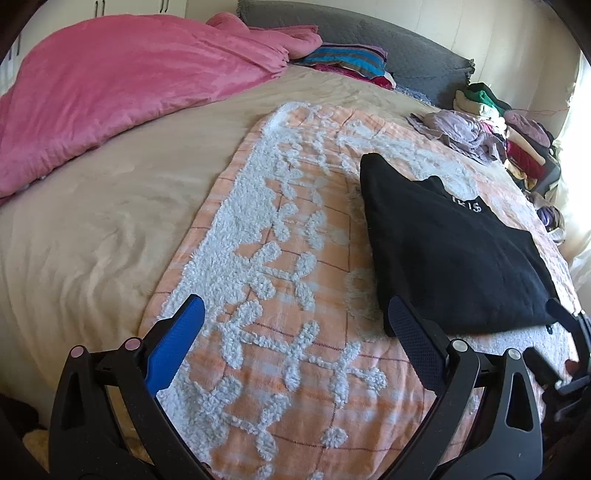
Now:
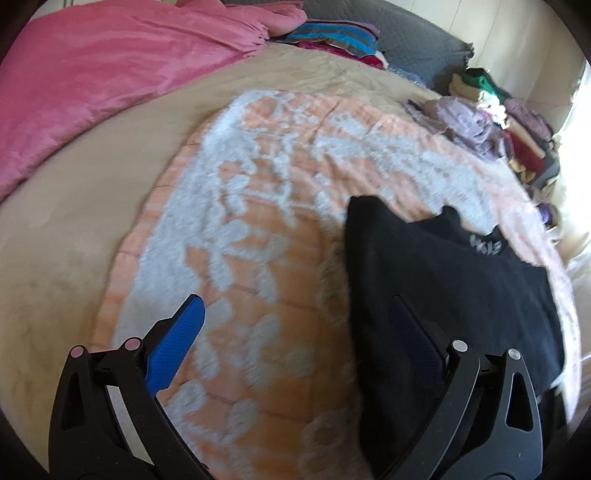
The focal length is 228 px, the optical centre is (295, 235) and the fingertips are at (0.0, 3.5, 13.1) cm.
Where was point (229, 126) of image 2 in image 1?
[277, 124]
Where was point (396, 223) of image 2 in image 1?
[390, 170]
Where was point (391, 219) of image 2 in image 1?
[385, 166]
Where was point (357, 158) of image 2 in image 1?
[366, 148]
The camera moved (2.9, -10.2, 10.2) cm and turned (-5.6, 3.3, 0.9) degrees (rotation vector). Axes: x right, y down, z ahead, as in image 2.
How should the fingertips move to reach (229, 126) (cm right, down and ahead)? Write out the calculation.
In image 1: (277, 124)
Lens distortion: too large to triangulate
Depth by eye ≈ 26.5 cm
Right of the camera ≈ -8.6 cm
Down from the camera ≈ -14.2 cm
From the fingertips = (right, down, depth) − fingertips = (-8.6, -14.2, 26.5) − (0.0, 3.5, 13.1) = (-8.6, -17.7, 13.4) cm
If I closed now, would that point be between the fingertips? no
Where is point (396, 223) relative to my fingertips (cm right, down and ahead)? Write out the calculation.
In image 1: (390, 170)
Lens distortion: too large to triangulate
Depth by eye ≈ 15.7 cm
Right of the camera ≈ 7.5 cm
Down from the camera ≈ -0.9 cm
From the fingertips = (right, down, depth) − fingertips = (7.5, -0.9, 15.7) − (0.0, 3.5, 13.1) = (7.5, -4.4, 2.6) cm
If I closed now, would that point be between the fingertips? no
